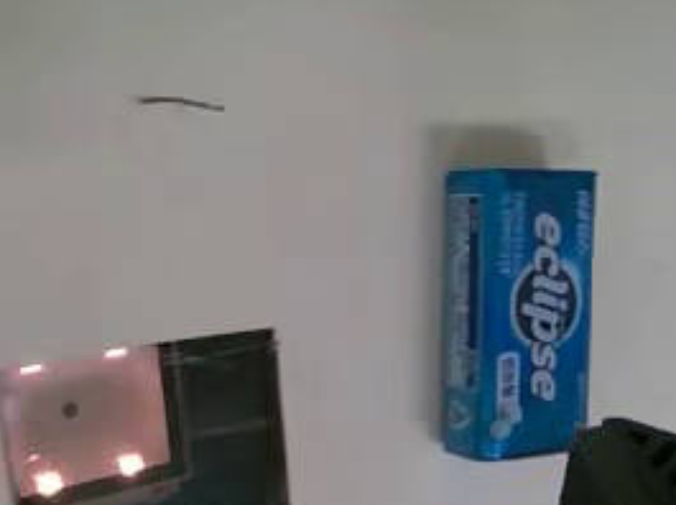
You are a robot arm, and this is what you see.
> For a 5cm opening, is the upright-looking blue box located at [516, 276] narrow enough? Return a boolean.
True
